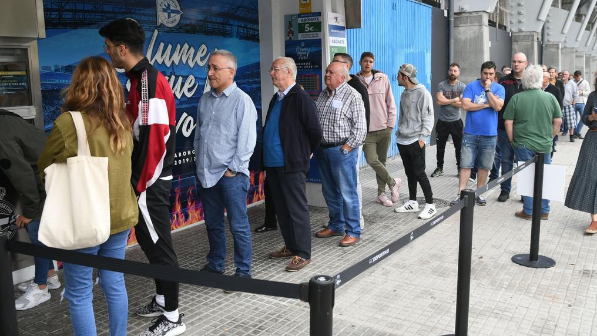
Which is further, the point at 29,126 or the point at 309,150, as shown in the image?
the point at 309,150

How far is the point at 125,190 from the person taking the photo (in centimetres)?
305

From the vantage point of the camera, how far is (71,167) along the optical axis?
2.78m

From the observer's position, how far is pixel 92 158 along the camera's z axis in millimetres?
2820

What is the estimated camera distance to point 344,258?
17.2 ft

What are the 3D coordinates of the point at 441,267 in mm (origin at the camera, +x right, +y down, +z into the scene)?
(1362, 947, 5061)

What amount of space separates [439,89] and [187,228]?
4.89 metres

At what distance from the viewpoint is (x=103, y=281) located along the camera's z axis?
3.15m

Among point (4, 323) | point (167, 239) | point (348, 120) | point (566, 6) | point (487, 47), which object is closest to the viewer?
point (4, 323)

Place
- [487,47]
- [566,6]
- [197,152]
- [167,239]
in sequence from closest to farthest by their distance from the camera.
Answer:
1. [167,239]
2. [197,152]
3. [487,47]
4. [566,6]

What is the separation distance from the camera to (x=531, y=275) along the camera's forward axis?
4.85 metres

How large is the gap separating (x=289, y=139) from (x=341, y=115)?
86cm

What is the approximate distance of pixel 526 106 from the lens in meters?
6.53

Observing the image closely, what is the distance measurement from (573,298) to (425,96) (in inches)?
125

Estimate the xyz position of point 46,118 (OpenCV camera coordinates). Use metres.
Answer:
(-2.20, -0.44, 4.76)

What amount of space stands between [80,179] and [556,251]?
4745 mm

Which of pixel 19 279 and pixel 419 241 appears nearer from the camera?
pixel 19 279

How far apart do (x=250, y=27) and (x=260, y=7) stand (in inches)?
13.4

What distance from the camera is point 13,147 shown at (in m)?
3.83

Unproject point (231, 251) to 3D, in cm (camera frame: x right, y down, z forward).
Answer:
(-69, 87, 559)

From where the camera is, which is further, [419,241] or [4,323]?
[419,241]

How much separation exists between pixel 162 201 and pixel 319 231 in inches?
107

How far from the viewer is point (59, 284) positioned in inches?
183
